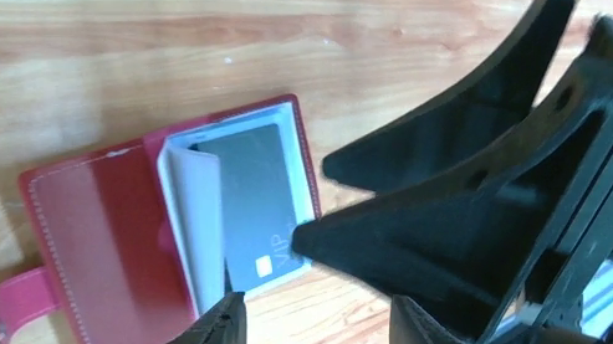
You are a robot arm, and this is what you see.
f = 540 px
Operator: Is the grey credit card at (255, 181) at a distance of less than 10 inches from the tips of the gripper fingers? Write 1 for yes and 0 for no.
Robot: 1
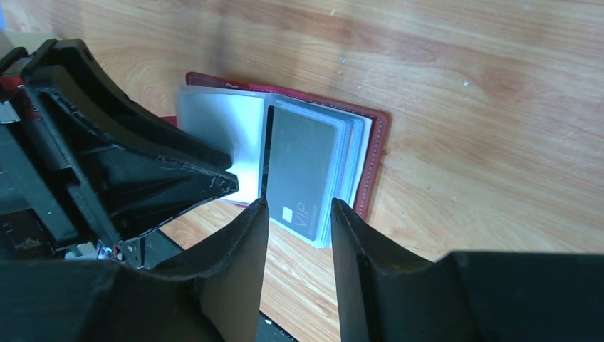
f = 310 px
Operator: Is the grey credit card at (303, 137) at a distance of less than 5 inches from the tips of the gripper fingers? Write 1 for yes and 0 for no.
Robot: 1
